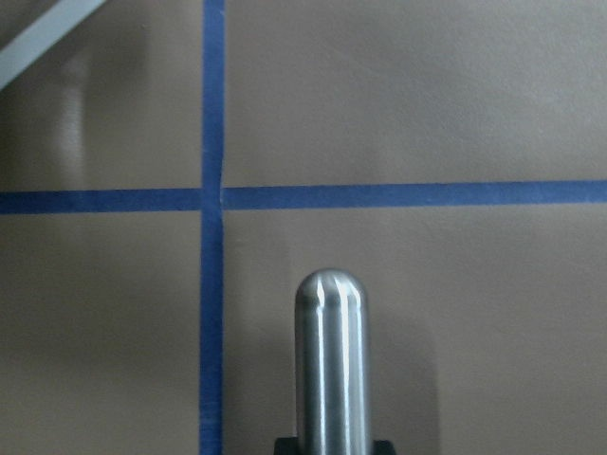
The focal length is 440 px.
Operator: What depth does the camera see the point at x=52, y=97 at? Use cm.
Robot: Around 19.4 centimetres.
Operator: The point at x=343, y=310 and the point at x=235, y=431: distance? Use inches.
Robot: Roughly 3.1 inches in a straight line.
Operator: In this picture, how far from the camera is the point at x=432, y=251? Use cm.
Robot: Its depth is about 18.4 centimetres.
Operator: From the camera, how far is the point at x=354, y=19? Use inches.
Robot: 7.6 inches, roughly.
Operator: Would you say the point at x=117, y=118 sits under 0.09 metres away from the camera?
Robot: No.
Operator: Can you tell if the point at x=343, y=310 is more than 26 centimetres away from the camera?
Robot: No.
